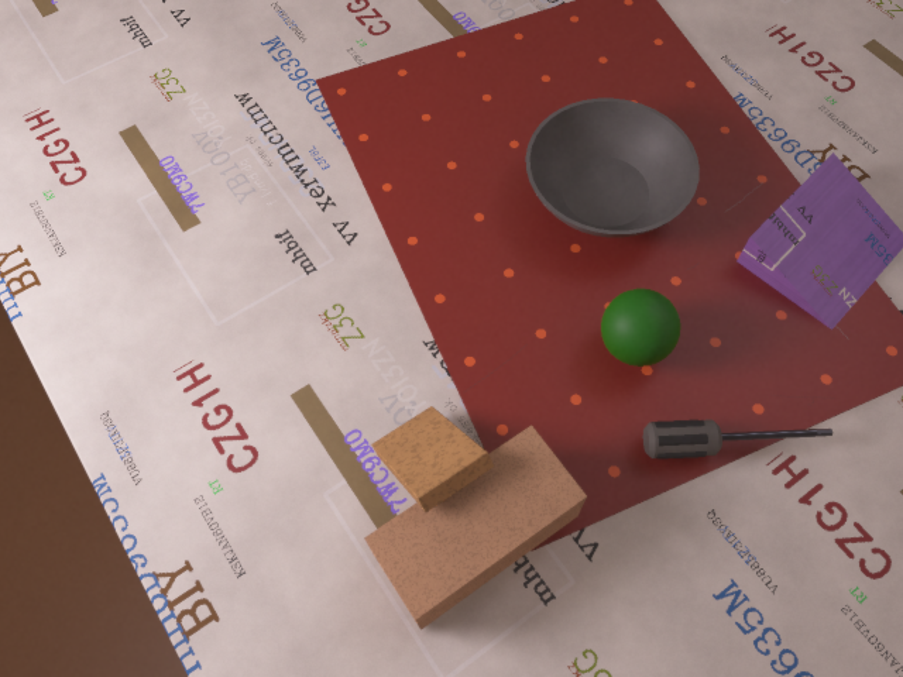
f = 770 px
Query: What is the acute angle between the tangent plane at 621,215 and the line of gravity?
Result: 90 deg
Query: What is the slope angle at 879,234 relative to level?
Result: 21 deg
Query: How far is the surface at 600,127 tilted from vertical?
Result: 38 deg
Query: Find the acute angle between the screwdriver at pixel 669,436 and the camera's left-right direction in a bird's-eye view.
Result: 2 deg
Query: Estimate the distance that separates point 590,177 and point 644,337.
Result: 16.2cm
